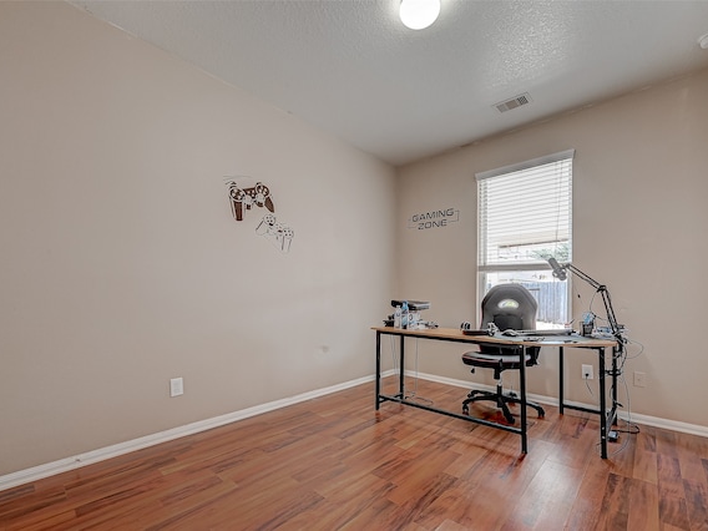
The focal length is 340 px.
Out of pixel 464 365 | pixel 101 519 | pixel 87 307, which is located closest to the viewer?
pixel 101 519

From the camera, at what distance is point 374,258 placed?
4.32 m

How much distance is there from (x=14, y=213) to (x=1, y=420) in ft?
3.72

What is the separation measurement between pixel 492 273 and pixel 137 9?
3711mm

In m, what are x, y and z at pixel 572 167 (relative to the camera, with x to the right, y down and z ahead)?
(2.02, -0.91, 3.25)

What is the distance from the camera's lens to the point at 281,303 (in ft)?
10.6

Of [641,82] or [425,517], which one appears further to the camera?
[641,82]

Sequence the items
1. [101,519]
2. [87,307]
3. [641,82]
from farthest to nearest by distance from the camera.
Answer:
1. [641,82]
2. [87,307]
3. [101,519]

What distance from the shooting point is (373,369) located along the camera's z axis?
4233 millimetres

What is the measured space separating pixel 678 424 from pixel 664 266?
3.96 ft

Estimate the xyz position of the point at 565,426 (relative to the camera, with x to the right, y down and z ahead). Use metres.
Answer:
(1.66, 1.27, 2.76)

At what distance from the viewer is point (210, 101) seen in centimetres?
274

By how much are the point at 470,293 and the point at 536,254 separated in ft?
2.55

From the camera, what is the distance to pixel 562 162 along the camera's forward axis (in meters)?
3.32

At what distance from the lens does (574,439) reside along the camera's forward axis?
2.53 m

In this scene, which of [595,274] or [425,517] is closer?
[425,517]

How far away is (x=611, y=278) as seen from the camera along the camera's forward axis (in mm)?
3022

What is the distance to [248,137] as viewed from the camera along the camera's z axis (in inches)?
119

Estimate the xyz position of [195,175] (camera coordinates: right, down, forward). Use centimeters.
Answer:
(-125, -71, 264)

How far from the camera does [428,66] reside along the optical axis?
8.61 feet

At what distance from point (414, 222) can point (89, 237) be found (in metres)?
3.40

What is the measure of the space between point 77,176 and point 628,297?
4.18 metres
